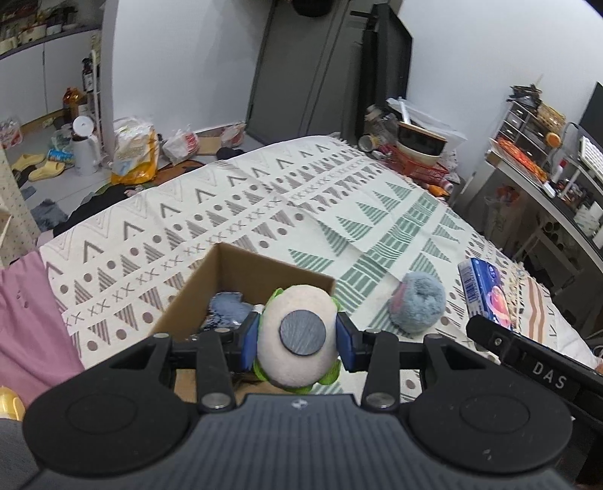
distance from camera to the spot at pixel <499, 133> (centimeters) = 73.5
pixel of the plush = <297, 336>
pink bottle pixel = not in frame
